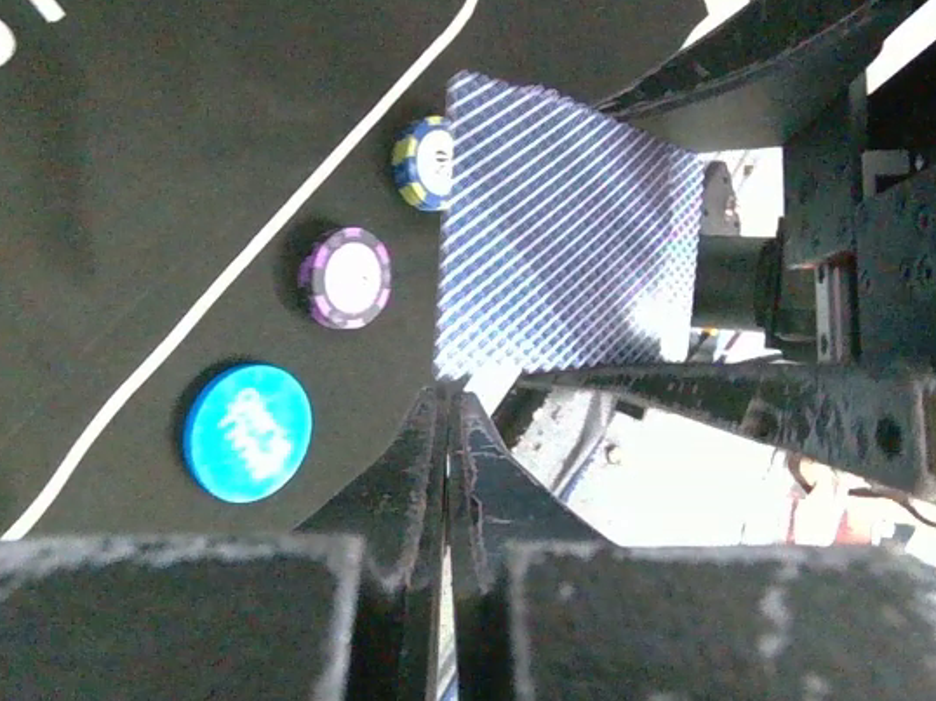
Estimate how far the blue round button sits to the left or right of the gripper tips. Use inches.
2.9 inches to the left

Along the approach vector, what's the offset from the TCP to the blue round button, in inches?
2.2 inches

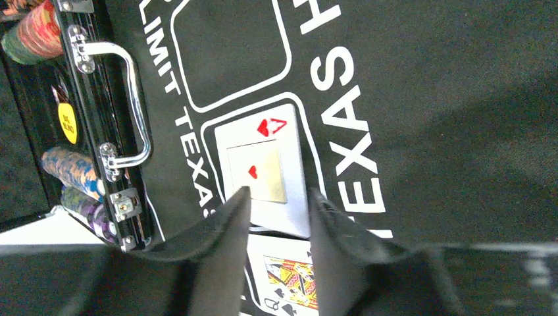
Estimate how far the yellow button located at (66,116) sits to the left or right of the gripper tips. Use inches.
10.1 inches to the left

Along the approach vector, what's the offset from the TCP to the yellow button located at (66,116), in inches?
6.9 inches

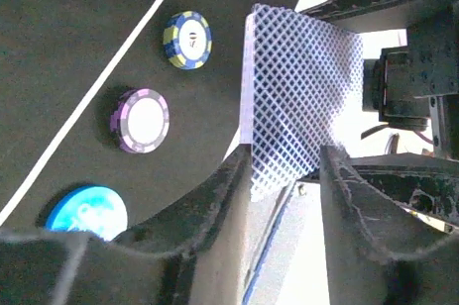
Estimate how far the blue round button sits to the left or right of the gripper tips. Use inches.
4.3 inches to the left

Along the approach vector, what's the offset from the TCP to the blue round button, in inches?
0.8 inches

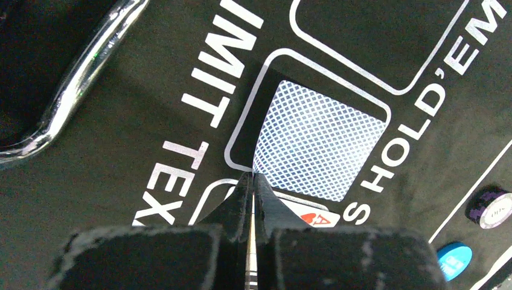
Estimate how far the blue round button sits to the left or right of the gripper tips. Use inches.
7.9 inches to the right

